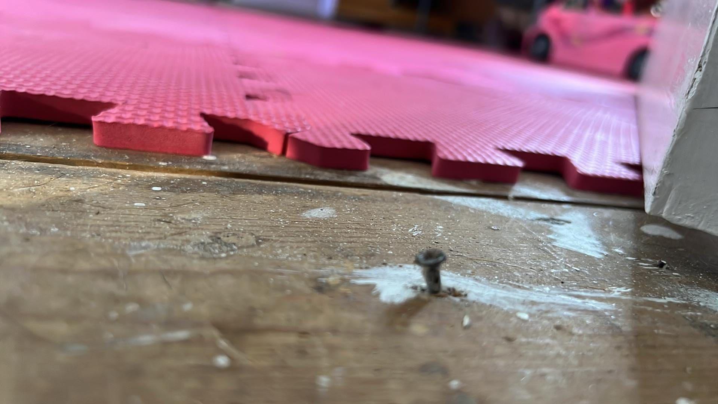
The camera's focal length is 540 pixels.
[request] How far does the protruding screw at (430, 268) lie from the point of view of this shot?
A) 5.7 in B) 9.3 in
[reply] A
